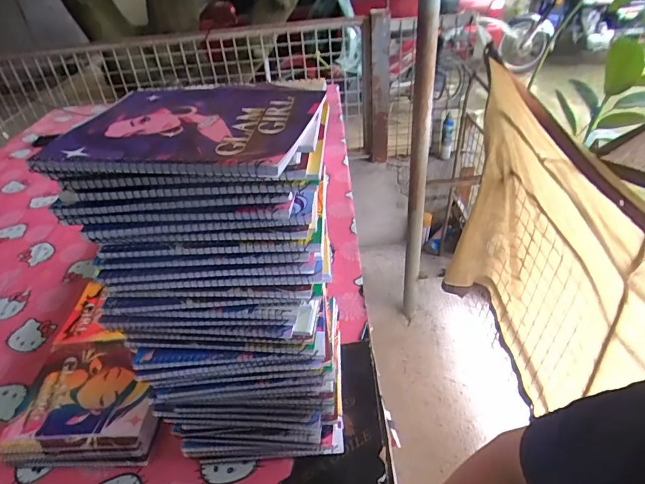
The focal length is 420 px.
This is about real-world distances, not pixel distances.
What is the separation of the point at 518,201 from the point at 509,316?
44.0cm

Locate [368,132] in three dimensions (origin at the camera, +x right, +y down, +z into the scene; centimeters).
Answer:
(22.6, -54.1, 206.5)

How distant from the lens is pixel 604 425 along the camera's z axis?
1.080 feet

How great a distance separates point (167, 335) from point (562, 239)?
3.956ft

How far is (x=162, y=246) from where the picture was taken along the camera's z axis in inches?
14.34

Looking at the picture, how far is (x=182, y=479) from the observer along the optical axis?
1.845 ft

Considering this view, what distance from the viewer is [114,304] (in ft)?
1.318

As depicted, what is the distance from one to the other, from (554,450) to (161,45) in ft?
6.386

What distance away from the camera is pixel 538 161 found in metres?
1.387

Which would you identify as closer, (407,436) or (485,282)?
(407,436)

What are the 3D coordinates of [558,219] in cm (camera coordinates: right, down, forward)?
(69.8, -6.6, 123.5)

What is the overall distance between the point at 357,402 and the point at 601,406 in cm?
37.1

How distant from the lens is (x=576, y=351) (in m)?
1.189

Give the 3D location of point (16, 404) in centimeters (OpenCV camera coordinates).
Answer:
(-50.1, 26.5, 68.2)

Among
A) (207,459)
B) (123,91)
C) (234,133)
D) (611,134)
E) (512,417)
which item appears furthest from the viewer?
(123,91)

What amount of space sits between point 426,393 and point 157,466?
4.129 ft

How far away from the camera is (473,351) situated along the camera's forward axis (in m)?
1.760

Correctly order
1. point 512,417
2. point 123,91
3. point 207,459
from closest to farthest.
point 207,459, point 512,417, point 123,91

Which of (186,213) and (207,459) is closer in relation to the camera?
(186,213)

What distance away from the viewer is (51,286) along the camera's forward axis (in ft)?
3.022

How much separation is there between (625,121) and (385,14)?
1071mm

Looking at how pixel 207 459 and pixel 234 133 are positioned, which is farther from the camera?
pixel 207 459

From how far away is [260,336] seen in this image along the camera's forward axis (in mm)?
403
